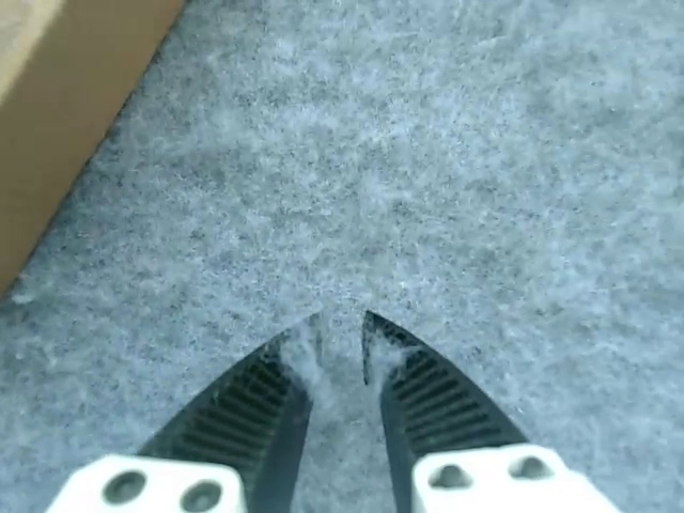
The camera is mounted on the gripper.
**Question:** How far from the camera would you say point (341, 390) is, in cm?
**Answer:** The depth is 13.2 centimeters.

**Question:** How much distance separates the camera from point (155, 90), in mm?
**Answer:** It's 141 millimeters away.

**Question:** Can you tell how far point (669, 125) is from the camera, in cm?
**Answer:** The camera is 13.4 centimeters from point (669, 125).

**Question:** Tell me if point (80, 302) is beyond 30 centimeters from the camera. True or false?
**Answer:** false

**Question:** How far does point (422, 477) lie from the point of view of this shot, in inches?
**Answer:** Its depth is about 3.0 inches.

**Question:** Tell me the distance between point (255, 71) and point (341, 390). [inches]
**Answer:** Somewhere around 3.7 inches.

